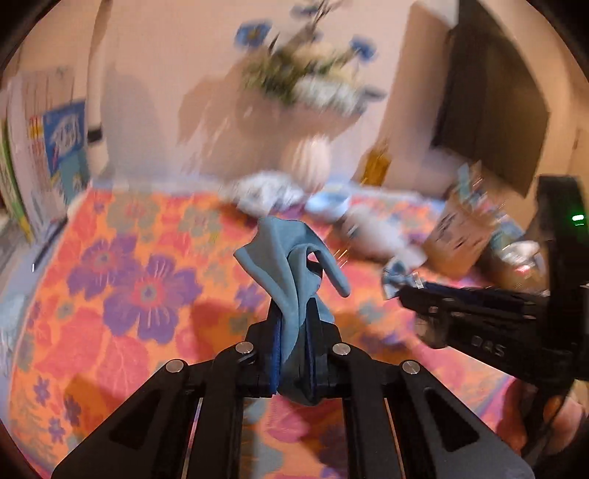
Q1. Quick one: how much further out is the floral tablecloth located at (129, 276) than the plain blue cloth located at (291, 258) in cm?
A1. 7.4 centimeters.

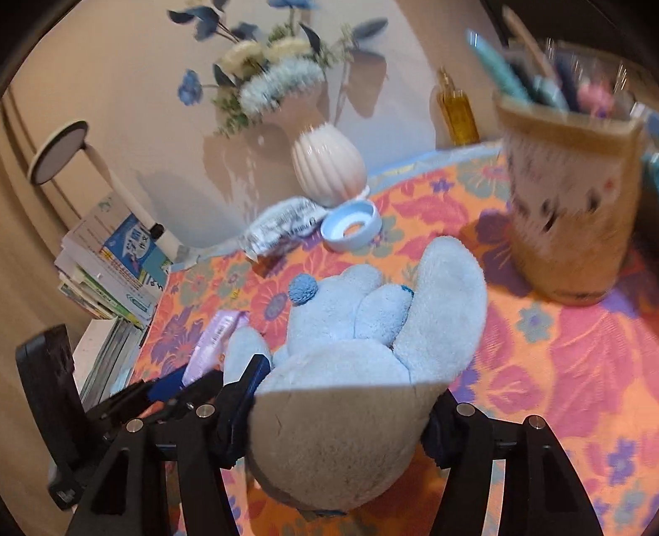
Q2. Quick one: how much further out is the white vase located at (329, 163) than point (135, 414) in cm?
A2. 16.0 centimeters.

